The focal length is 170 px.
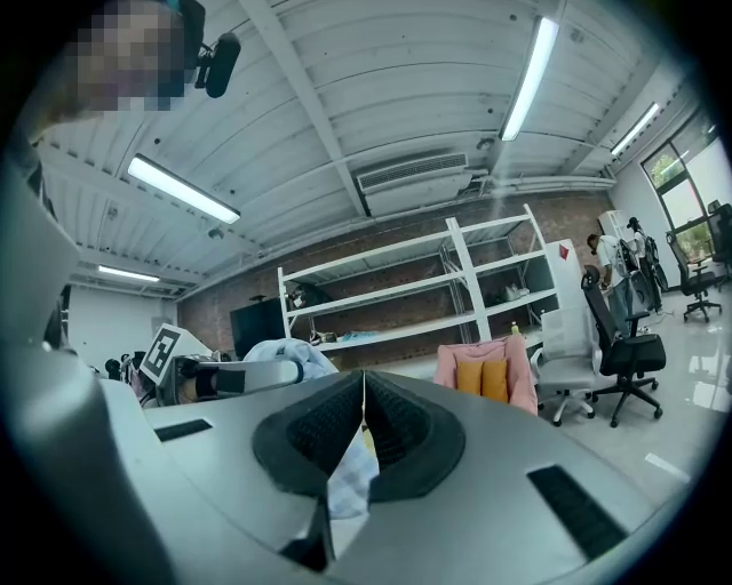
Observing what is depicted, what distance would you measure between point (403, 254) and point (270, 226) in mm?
2077

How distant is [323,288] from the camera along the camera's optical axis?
8.126ft

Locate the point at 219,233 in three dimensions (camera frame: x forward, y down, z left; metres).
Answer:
(1.620, -0.659, 1.728)

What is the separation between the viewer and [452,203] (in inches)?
83.34

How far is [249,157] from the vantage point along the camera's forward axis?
4.010ft

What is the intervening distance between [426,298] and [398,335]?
0.842 meters

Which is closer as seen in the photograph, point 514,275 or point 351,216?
point 514,275

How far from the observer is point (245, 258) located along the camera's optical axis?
280.1cm

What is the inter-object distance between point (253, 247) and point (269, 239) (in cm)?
35.3

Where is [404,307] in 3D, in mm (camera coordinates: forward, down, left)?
(2218, 238, -494)

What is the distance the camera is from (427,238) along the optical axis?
161.8cm

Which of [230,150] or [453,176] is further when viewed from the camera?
[453,176]

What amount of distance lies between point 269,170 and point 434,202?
2084 millimetres

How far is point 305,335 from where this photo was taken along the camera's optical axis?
2.404 meters

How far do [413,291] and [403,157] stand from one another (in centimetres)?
165.0

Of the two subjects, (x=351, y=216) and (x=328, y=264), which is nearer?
(x=328, y=264)

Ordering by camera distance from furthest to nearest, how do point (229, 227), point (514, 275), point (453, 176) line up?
1. point (229, 227)
2. point (514, 275)
3. point (453, 176)

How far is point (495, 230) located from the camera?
67.88 inches

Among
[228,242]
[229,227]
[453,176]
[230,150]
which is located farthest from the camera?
[228,242]

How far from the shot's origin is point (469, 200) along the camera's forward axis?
2122 millimetres

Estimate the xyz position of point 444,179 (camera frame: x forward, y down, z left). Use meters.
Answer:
(1.744, -1.298, -0.920)

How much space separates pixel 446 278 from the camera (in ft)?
5.036

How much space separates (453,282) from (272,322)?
2.390 meters
